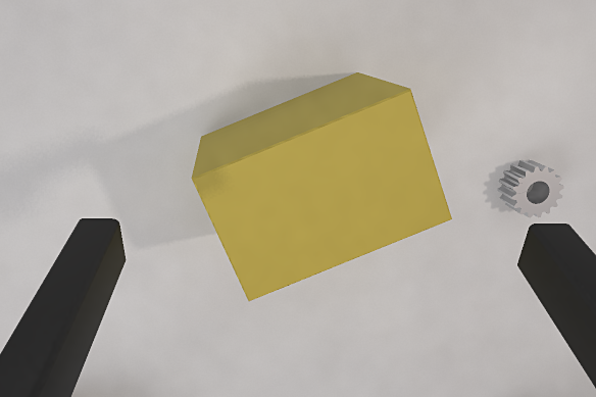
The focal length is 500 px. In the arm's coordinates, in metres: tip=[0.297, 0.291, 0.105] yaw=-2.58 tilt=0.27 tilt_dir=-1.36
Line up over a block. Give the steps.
Block: pixel (318, 182)
Going straight down, the gripper lands at: (279, 148)
Error right in the picture ≈ 0.014 m
Error up in the picture ≈ -0.013 m
Picture right, in the arm's axes = (cos(yaw), sin(yaw)) = (cos(-2.58), sin(-2.58)) = (-0.846, -0.533)
Picture up, in the arm's axes = (-sin(yaw), cos(yaw)) = (0.533, -0.846)
Move = error right * picture right + error up * picture up = 0.014 * (-0.846, -0.533) + (-0.013) * (0.533, -0.846) = (-0.019, 0.004) m
Target = tip + move = (0.297, 0.291) + (-0.019, 0.004) = (0.278, 0.295) m
Length of the move = sqrt((-0.019)^2 + 0.004^2) = 0.019 m
Already lined up (within 0.02 m)? 0.019 < 0.02, so yes
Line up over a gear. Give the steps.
Gear: pixel (538, 193)
Going straight down, the gripper lands at: (279, 148)
Error right in the picture ≈ 0.150 m
Error up in the picture ≈ -0.042 m
Picture right, in the arm's axes = (cos(yaw), sin(yaw)) = (cos(-2.58), sin(-2.58)) = (-0.846, -0.533)
Picture up, in the arm's axes = (-sin(yaw), cos(yaw)) = (0.533, -0.846)
Move = error right * picture right + error up * picture up = 0.150 * (-0.846, -0.533) + (-0.042) * (0.533, -0.846) = (-0.149, -0.044) m
Target = tip + move = (0.297, 0.291) + (-0.149, -0.044) = (0.148, 0.247) m
Length of the move = sqrt((-0.149)^2 + (-0.044)^2) = 0.155 m
Already lined up (within 0.02 m)? 0.155 >= 0.02, so no
